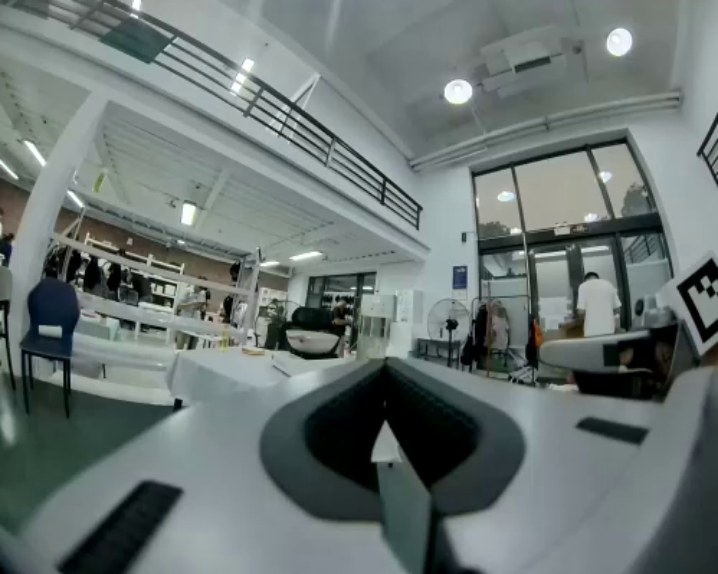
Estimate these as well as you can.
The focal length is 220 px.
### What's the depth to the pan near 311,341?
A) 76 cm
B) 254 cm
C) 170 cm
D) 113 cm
D

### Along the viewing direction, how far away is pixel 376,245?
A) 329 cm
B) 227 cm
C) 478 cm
C

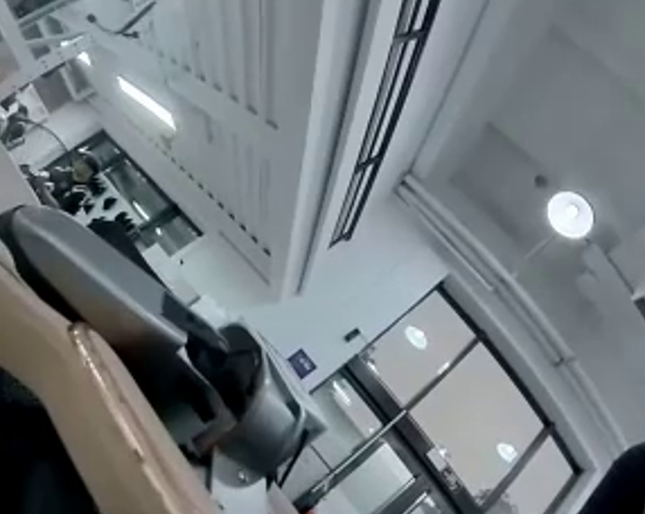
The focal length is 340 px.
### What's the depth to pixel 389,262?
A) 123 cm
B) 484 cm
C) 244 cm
B

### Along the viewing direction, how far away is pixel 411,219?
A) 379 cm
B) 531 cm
B

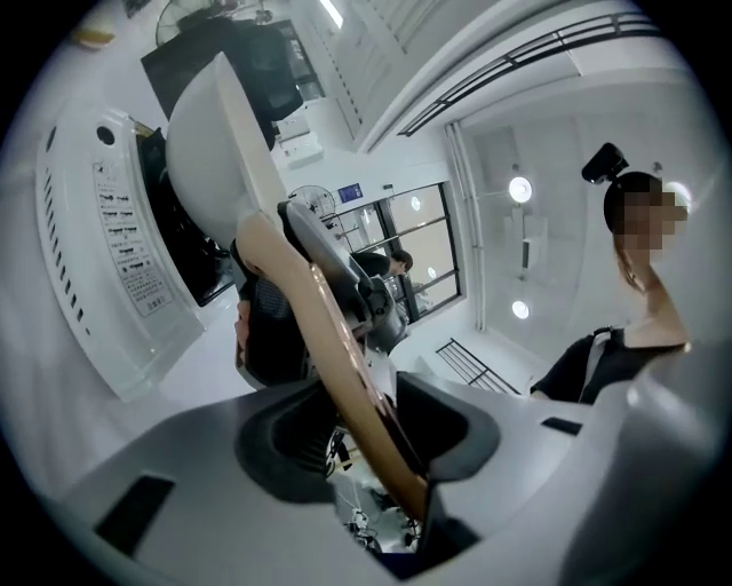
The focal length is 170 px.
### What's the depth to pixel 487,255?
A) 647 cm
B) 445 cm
B

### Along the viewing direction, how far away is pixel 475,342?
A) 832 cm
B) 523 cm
B

